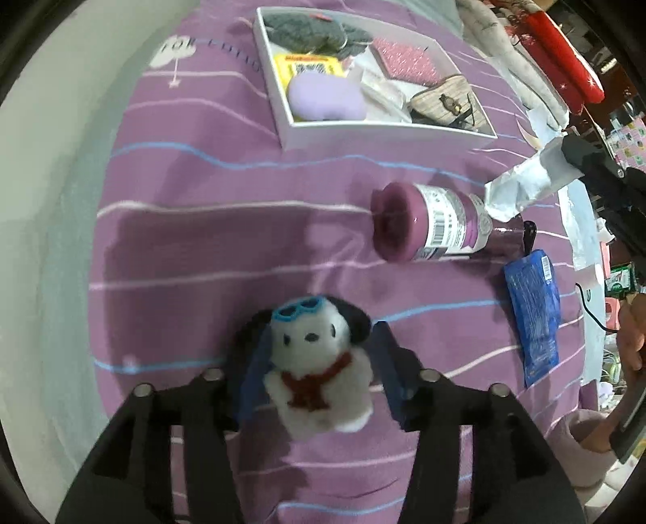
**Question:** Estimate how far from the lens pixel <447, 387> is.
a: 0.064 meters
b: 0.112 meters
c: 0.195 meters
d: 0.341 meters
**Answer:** a

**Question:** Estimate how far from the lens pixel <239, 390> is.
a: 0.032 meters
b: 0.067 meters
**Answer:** b

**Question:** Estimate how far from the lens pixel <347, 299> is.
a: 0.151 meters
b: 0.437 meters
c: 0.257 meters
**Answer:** a

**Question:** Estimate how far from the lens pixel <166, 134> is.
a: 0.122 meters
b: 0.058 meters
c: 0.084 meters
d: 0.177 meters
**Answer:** a

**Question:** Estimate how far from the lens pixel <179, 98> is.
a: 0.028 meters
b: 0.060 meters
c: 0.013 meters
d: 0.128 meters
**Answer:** d

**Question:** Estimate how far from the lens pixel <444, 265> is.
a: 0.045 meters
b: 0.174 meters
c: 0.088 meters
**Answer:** b

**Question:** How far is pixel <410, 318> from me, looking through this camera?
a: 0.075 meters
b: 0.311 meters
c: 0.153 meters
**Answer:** c

